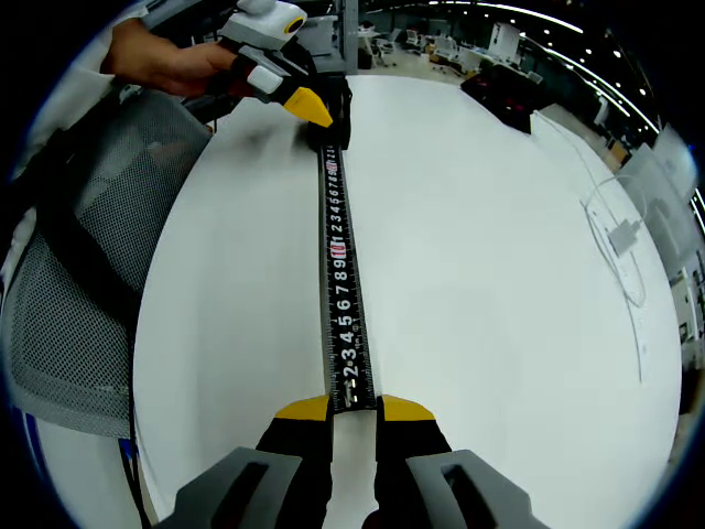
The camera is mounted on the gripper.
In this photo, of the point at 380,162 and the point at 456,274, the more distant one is the point at 380,162.
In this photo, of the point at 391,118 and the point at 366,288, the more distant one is the point at 391,118.
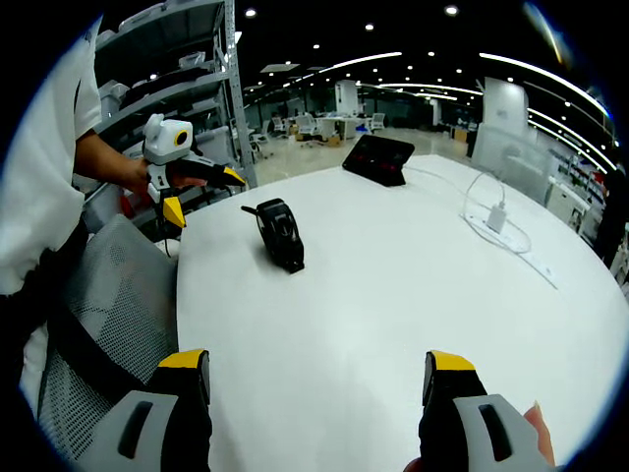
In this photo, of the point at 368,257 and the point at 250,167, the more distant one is the point at 250,167.
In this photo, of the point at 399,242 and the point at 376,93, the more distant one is the point at 376,93.
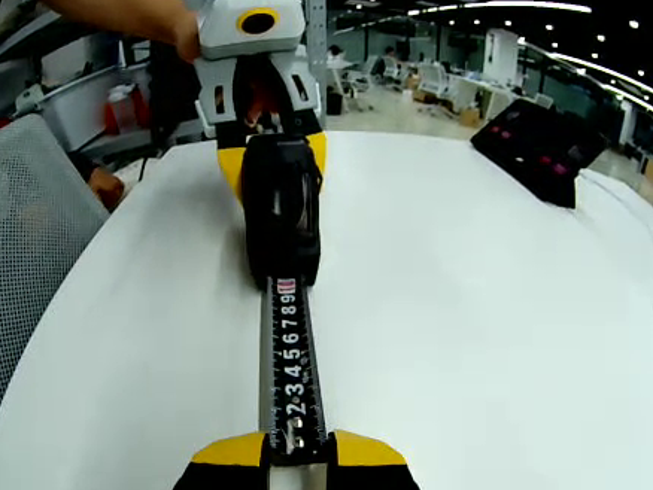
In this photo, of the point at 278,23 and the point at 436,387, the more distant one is the point at 278,23.
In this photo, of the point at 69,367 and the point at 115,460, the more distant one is the point at 69,367.
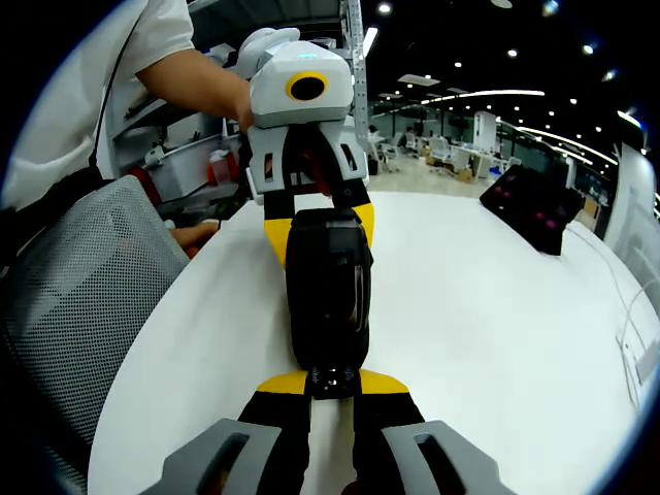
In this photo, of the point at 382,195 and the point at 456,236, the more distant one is the point at 382,195.
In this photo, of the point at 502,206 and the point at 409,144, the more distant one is the point at 409,144.
